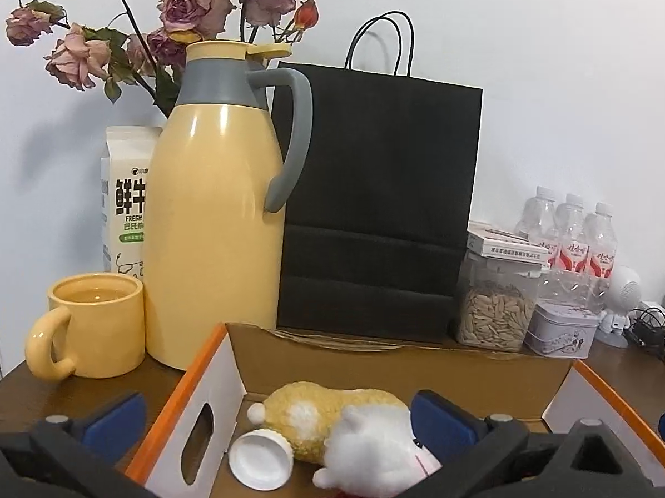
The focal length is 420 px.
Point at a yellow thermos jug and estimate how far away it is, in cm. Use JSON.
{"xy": [216, 210], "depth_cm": 34.5}
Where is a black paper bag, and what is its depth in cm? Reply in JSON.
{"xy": [377, 199], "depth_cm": 47.4}
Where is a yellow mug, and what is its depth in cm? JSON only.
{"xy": [93, 326], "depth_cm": 34.1}
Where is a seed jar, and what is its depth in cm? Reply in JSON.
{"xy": [496, 304], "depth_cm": 47.5}
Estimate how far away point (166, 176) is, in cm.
34.5
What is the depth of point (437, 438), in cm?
11.6
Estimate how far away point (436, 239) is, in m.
0.47
